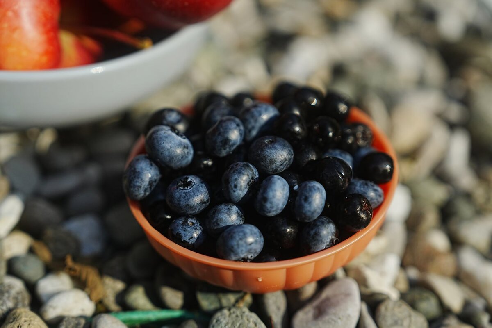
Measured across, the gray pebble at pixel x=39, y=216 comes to 0.7 inches.
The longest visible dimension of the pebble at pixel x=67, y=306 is 0.8 inches.
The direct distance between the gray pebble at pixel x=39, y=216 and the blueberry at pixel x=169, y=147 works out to 3.0 inches.
